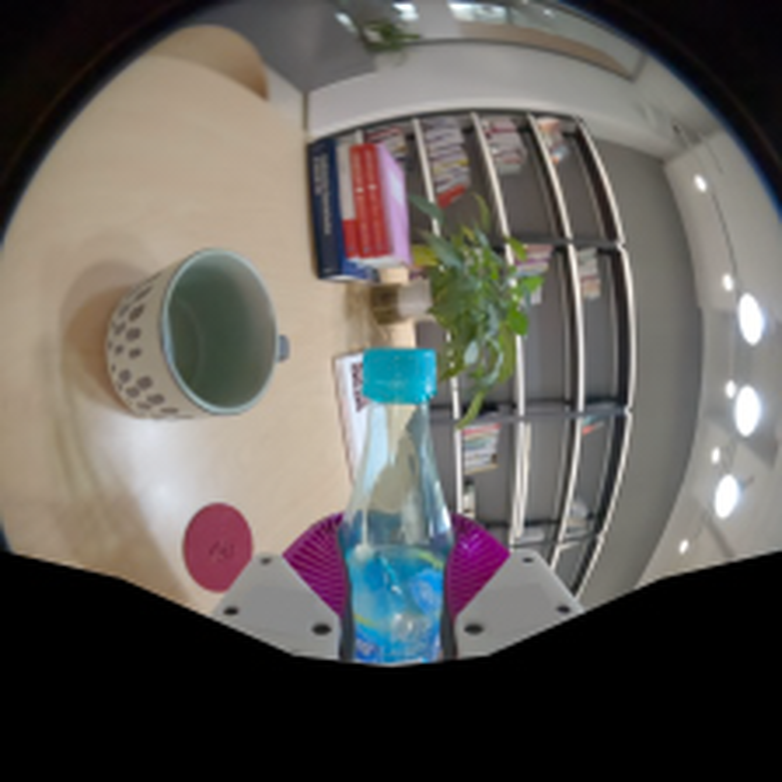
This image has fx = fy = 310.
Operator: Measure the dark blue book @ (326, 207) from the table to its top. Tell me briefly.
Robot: I'd say 4.4 centimeters.
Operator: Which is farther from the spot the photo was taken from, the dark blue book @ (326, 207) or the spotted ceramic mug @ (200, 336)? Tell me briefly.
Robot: I'd go with the dark blue book.
